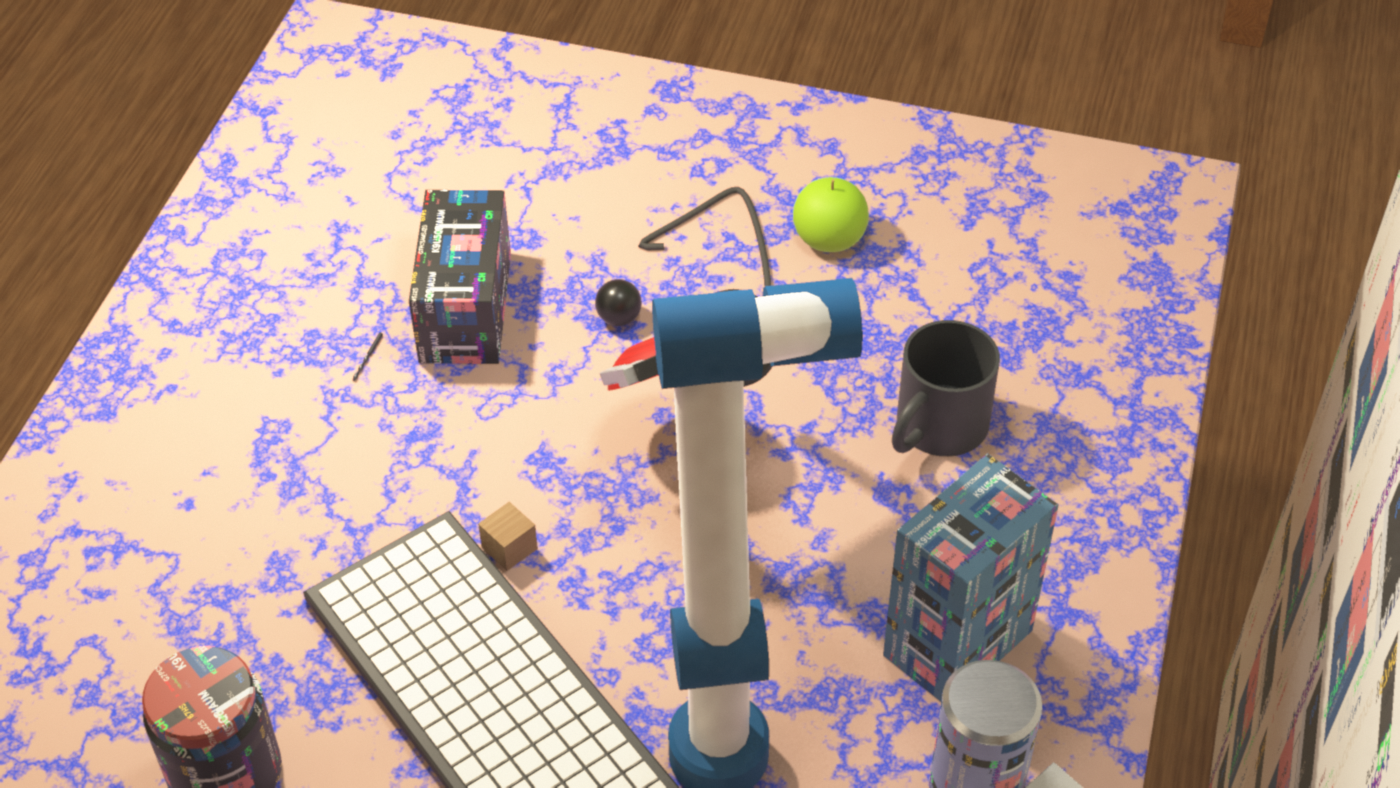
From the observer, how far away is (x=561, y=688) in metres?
1.502

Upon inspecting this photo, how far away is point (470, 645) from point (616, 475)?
202mm

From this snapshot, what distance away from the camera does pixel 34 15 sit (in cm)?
333.0

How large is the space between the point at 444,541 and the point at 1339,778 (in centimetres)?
68.4

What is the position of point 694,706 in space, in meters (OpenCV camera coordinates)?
(-0.004, 0.213, 1.411)

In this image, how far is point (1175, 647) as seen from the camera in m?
2.532

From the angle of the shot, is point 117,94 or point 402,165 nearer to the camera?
point 402,165

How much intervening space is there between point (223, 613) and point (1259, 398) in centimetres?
166.4

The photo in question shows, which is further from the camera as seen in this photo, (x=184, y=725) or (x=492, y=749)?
(x=492, y=749)

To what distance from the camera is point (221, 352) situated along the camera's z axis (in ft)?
5.708

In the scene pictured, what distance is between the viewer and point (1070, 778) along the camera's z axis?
1.416 meters

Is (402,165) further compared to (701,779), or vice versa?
(402,165)

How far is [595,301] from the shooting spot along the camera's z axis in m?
1.742

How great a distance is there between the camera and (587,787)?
144.9 cm

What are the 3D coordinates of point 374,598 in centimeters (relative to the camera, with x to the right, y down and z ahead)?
(-24.4, 15.4, 155.5)

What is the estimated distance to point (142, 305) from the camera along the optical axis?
177.5cm

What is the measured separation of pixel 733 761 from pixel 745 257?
0.526 m
